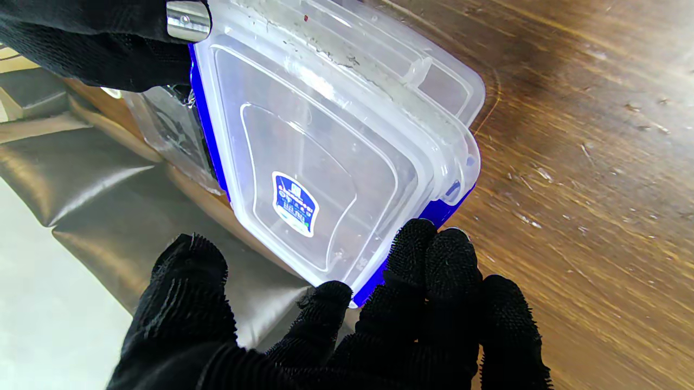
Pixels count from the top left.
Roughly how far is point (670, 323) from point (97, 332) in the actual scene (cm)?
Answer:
It's about 56 cm.
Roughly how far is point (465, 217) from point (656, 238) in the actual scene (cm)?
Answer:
It's about 9 cm.
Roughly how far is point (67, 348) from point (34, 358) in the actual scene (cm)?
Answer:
It's about 3 cm.
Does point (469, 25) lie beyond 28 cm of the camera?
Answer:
No
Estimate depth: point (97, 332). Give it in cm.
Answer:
Somewhere near 39 cm.
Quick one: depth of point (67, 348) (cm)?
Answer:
37 cm from the camera.
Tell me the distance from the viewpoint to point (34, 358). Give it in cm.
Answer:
It's 36 cm away.
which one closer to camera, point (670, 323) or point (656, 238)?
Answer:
Should be point (656, 238).
